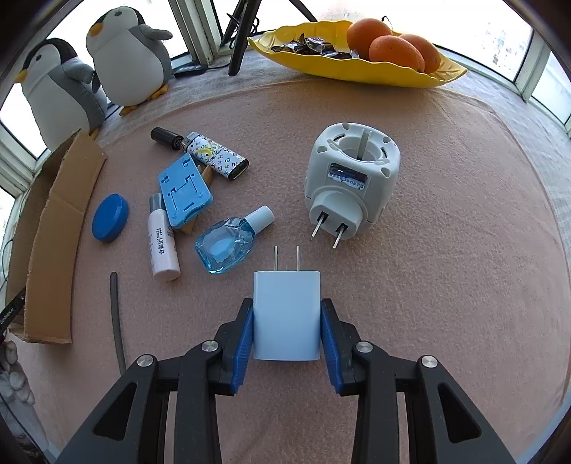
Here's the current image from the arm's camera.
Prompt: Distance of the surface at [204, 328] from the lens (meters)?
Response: around 0.133 m

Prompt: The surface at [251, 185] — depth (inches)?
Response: around 6.5 in

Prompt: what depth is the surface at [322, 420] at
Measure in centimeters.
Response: around 10.7 cm

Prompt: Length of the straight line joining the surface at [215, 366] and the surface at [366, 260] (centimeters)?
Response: around 11.0 cm

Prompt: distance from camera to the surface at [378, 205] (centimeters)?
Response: around 11.3 cm

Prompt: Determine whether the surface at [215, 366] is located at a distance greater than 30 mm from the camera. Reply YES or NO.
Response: YES

